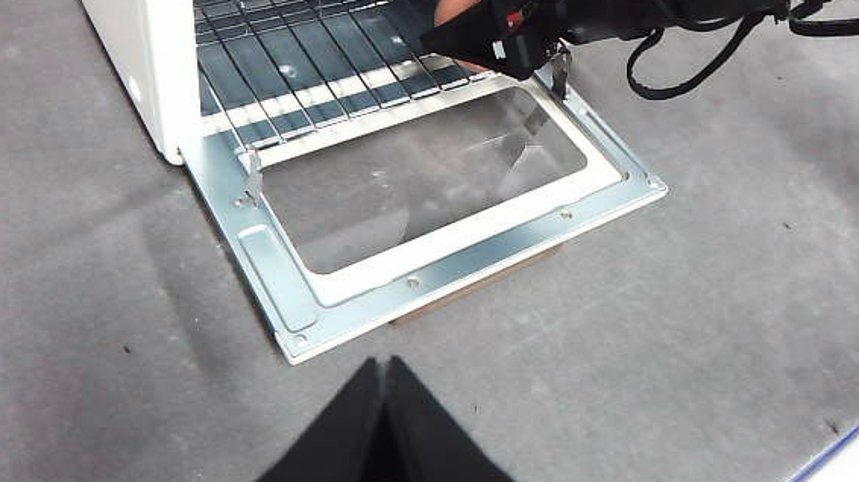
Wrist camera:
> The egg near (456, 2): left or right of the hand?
The egg near (456, 2)? right.
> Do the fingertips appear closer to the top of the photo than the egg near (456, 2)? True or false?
False.
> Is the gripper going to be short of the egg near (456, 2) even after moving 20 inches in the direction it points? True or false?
false
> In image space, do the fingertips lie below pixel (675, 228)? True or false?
True.
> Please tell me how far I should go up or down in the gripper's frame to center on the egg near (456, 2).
Move the gripper 1.6 inches up.
